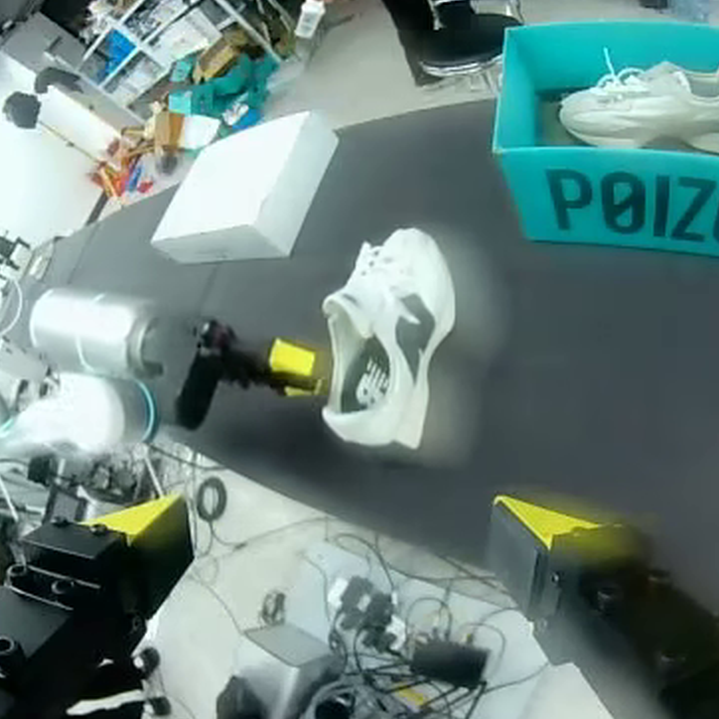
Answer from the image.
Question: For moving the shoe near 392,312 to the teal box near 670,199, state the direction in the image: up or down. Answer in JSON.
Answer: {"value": "up"}

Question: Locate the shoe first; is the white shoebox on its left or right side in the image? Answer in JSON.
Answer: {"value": "left"}

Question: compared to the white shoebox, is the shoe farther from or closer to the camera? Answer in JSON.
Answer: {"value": "closer"}

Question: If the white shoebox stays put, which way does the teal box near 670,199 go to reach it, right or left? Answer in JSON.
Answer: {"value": "left"}

